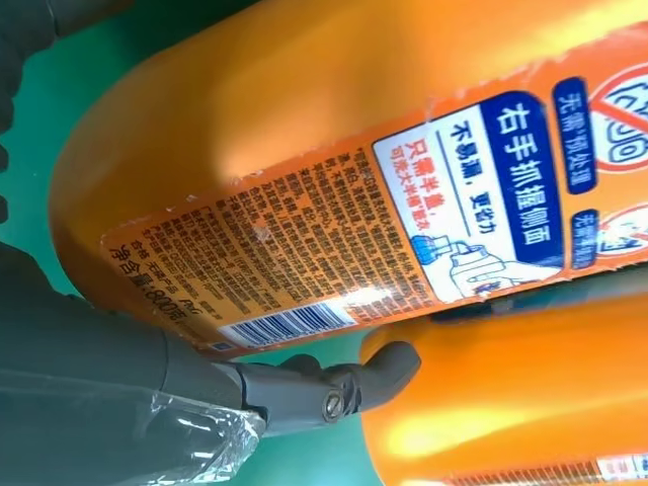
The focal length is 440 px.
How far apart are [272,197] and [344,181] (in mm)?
15

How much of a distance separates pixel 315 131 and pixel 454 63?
0.085 feet

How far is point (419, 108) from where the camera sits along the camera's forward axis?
0.077 meters

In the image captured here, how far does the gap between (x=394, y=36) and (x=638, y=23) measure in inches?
1.42

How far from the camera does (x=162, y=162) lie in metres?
0.088

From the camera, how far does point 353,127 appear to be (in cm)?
7.9

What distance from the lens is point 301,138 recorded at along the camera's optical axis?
0.267ft

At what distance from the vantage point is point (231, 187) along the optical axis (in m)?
0.087

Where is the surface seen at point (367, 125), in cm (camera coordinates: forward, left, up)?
(7.9, -0.8, 2.1)

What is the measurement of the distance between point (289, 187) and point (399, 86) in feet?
0.090

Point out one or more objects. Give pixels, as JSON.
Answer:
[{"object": "barcode", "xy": [287, 325]}]

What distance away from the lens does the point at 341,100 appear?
0.258 ft

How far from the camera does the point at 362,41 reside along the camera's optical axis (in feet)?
0.251

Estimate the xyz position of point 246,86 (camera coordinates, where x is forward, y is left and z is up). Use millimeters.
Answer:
(82, 15, 30)

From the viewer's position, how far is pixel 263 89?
0.082 meters
